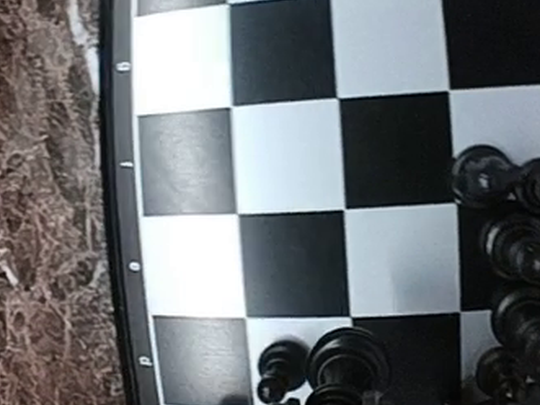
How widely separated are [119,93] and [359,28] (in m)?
0.08

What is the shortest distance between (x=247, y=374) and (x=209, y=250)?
0.04 metres

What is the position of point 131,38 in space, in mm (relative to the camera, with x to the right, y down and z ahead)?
(-45, -51, 169)

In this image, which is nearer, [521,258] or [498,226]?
[521,258]

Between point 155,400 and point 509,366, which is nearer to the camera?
point 509,366

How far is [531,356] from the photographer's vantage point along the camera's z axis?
112 mm

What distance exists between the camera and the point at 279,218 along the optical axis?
0.16 m

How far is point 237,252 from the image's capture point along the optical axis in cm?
16.6

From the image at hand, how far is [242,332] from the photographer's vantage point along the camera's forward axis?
16.7 centimetres

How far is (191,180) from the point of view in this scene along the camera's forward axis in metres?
0.17

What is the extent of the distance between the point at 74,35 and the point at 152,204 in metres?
0.07

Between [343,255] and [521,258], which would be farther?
[343,255]

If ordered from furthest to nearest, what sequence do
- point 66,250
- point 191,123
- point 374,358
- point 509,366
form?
1. point 66,250
2. point 191,123
3. point 509,366
4. point 374,358

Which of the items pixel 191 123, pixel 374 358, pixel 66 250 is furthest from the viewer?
pixel 66 250

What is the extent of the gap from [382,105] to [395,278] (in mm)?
49

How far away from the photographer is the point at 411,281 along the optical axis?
154 millimetres

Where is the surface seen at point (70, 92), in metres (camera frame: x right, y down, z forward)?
(-0.074, -0.039, 0.195)

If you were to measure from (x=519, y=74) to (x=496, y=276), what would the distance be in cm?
5.7

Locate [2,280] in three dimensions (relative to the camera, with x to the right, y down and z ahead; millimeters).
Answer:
(-108, 33, 209)

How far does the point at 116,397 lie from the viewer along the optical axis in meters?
0.20

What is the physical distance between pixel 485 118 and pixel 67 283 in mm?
156

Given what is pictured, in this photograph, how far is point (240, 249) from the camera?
0.17m

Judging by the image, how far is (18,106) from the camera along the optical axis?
201 millimetres
